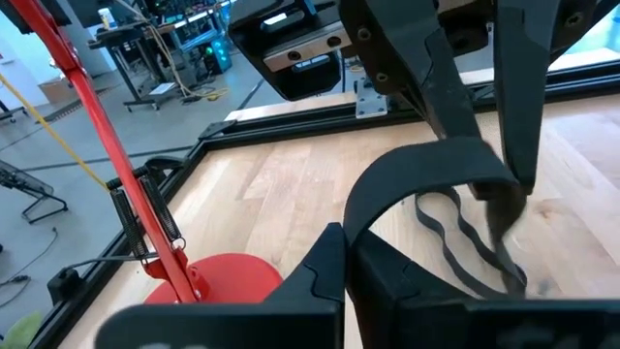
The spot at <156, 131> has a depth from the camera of 132.7 inches.
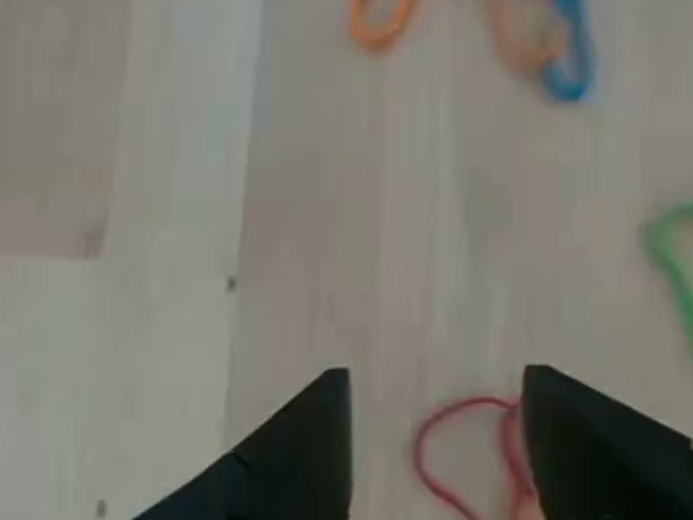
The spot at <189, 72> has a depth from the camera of 9.3 inches.
